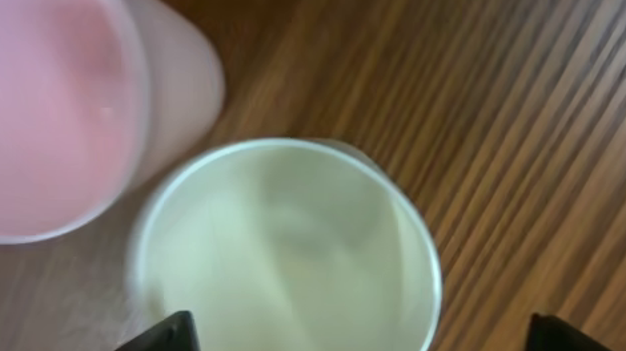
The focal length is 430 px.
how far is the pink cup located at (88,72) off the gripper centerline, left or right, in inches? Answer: Around 2.6 inches left.
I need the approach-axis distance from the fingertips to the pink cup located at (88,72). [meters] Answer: Approx. 0.030 meters.
